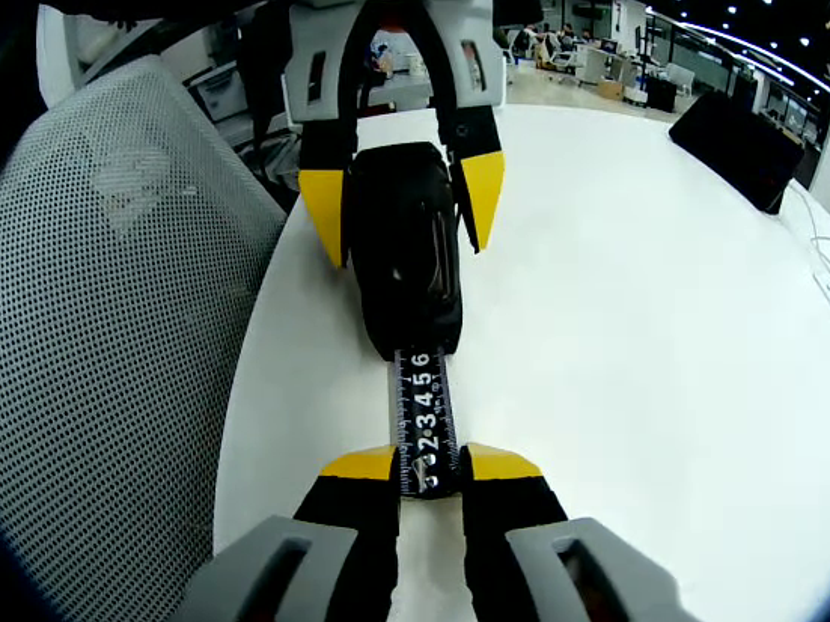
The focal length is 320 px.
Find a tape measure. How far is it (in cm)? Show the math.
Pixel: (428, 446)
Edges: (397, 425), (453, 421)
Size in the image = sqrt((453 - 397)^2 + (425 - 421)^2) = 56 px
Physical size: about 2.2 cm
Distance from the camera = focal length * physical size / size in the image = 320 * 2.2 / 56 = 12.6 cm
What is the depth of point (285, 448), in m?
0.13
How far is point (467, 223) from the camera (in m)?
0.15
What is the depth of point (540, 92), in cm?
302.7
